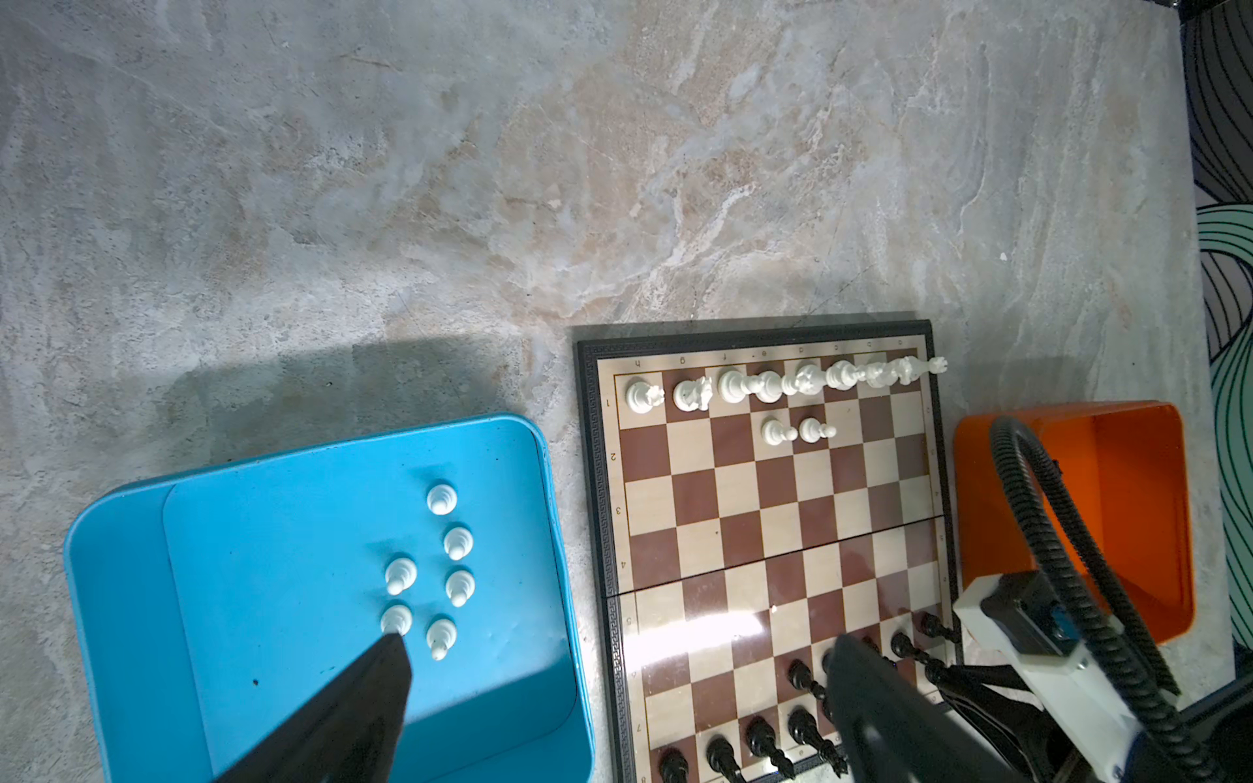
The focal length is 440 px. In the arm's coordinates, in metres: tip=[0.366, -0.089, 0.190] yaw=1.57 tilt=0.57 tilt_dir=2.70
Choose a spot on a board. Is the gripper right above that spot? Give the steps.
Board: at (763, 547)
Spot straight below the gripper: (533, 506)
Offset right in the image ≈ 0.153 m
Offset up in the image ≈ -0.032 m
Image right, in the arm's axes = (cos(yaw), sin(yaw)) = (cos(1.57), sin(1.57)) = (0.001, 1.000)
Image up, in the arm's axes = (-sin(yaw), cos(yaw)) = (-1.000, 0.001)
Move = offset right × image right + offset up × image up = 0.153 × (0.001, 1.000) + (-0.032) × (-1.000, 0.001) = (0.032, 0.153) m
New position = tip + move = (0.366, -0.089) + (0.032, 0.153) = (0.398, 0.064) m
Length of the move = √(0.032² + 0.153²) = 0.156 m
Lined up (within 0.02 m)? 0.156 ≥ 0.02, so no
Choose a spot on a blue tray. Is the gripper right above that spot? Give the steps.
Blue tray: at (224, 566)
Spot straight below the gripper: (533, 506)
Offset right in the image ≈ -0.155 m
Offset up in the image ≈ -0.020 m
Image right, in the arm's axes = (cos(yaw), sin(yaw)) = (cos(1.57), sin(1.57)) = (0.001, 1.000)
Image up, in the arm's axes = (-sin(yaw), cos(yaw)) = (-1.000, 0.001)
Move = offset right × image right + offset up × image up = -0.155 × (0.001, 1.000) + (-0.020) × (-1.000, 0.001) = (0.020, -0.155) m
New position = tip + move = (0.366, -0.089) + (0.020, -0.155) = (0.386, -0.244) m
Length of the move = √(0.020² + (-0.155)²) = 0.156 m
Lined up (within 0.02 m)? 0.156 ≥ 0.02, so no
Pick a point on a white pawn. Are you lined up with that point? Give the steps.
White pawn: at (441, 634)
Spot straight below the gripper: (533, 506)
Offset right in the image ≈ -0.051 m
Offset up in the image ≈ -0.062 m
Image right, in the arm's axes = (cos(yaw), sin(yaw)) = (cos(1.57), sin(1.57)) = (0.001, 1.000)
Image up, in the arm's axes = (-sin(yaw), cos(yaw)) = (-1.000, 0.001)
Move = offset right × image right + offset up × image up = -0.051 × (0.001, 1.000) + (-0.062) × (-1.000, 0.001) = (0.062, -0.051) m
New position = tip + move = (0.366, -0.089) + (0.062, -0.051) = (0.428, -0.140) m
Length of the move = √(0.062² + (-0.051)²) = 0.080 m
Lined up (within 0.02 m)? 0.080 ≥ 0.02, so no
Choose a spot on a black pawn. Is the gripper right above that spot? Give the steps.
Black pawn: at (759, 735)
Spot straight below the gripper: (533, 506)
Offset right in the image ≈ 0.146 m
Offset up in the image ≈ -0.144 m
Image right, in the arm's axes = (cos(yaw), sin(yaw)) = (cos(1.57), sin(1.57)) = (0.001, 1.000)
Image up, in the arm's axes = (-sin(yaw), cos(yaw)) = (-1.000, 0.001)
Move = offset right × image right + offset up × image up = 0.146 × (0.001, 1.000) + (-0.144) × (-1.000, 0.001) = (0.144, 0.146) m
New position = tip + move = (0.366, -0.089) + (0.144, 0.146) = (0.510, 0.057) m
Length of the move = √(0.144² + 0.146²) = 0.205 m
Lined up (within 0.02 m)? 0.205 ≥ 0.02, so no
